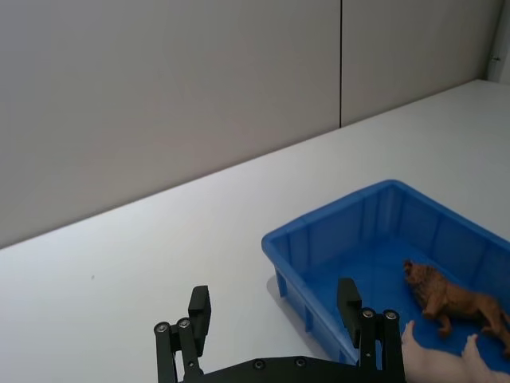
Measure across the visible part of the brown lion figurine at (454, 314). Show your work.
Actual size ≈ 4.7 cm
Opposite edges: (443, 337), (467, 289)
Size in pixels = √((467 - 443)² + (337 - 289)²) = 54 px
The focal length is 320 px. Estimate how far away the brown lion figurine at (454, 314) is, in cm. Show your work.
Depth = focal length × actual size / size in pixels = 320 × 4.7 / 54 = 27.9 cm
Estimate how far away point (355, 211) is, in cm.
33.5
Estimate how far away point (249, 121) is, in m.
0.542
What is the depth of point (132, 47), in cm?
41.0
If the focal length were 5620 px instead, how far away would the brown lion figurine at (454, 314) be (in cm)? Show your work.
Depth = focal length × actual size / size in pixels = 5620 × 4.7 / 54 = 489.1 cm
